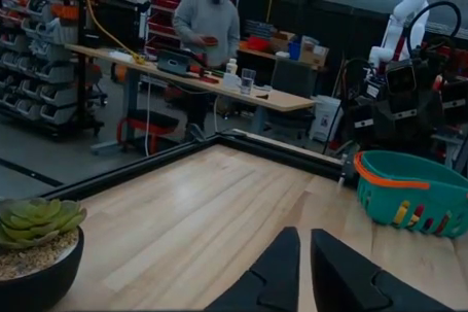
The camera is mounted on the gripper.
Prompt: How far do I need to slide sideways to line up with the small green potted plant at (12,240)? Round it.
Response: Left: 20 cm.

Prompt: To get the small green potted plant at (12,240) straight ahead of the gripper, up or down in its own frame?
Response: Down.

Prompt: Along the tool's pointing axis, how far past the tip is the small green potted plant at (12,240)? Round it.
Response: ~12 cm.

